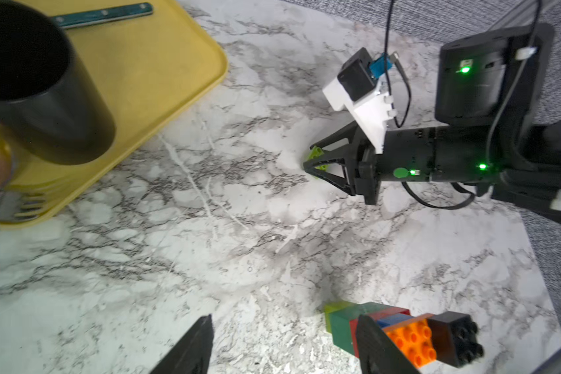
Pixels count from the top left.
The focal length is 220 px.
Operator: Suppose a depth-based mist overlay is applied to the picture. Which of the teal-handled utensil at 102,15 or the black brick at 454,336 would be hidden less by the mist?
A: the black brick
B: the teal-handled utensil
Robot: A
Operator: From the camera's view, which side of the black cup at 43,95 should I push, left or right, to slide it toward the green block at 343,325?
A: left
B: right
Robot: A
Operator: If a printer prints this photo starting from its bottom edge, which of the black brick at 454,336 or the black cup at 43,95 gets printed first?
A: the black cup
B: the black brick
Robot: B
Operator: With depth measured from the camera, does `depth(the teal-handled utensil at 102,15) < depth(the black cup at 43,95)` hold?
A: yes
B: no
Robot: B
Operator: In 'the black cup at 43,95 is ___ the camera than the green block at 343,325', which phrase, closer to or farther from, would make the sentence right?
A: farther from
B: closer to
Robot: B
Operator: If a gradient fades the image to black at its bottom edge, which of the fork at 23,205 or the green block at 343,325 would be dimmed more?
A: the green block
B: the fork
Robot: A
